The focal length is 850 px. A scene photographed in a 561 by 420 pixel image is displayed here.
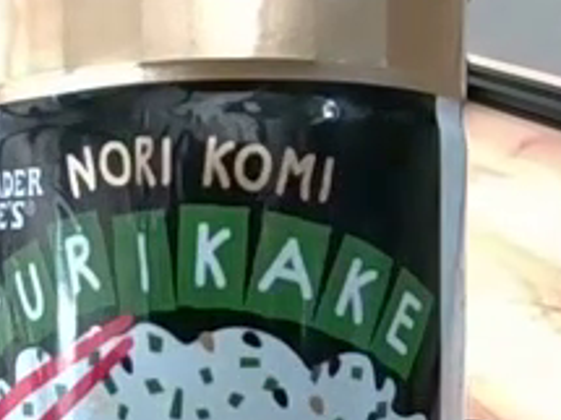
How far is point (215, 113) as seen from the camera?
3.05 inches

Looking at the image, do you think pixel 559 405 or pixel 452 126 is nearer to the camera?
pixel 452 126

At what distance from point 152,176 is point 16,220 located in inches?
0.60

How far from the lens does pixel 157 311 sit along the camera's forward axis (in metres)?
0.076

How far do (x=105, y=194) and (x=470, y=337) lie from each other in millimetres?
477

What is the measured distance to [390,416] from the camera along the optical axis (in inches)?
3.19

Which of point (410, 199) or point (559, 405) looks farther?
point (559, 405)

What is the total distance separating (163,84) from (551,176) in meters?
0.564

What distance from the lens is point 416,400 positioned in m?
0.083

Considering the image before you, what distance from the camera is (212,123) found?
0.254 ft

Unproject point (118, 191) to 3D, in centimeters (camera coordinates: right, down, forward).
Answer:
(-1.5, -0.2, 7.7)

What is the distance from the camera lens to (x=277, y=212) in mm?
78

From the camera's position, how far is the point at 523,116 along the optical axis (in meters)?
0.671

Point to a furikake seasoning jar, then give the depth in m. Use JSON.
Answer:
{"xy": [210, 332], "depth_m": 0.076}

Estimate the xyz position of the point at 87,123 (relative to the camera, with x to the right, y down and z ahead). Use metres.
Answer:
(-0.018, -0.008, 0.078)

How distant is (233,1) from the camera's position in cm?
7.9
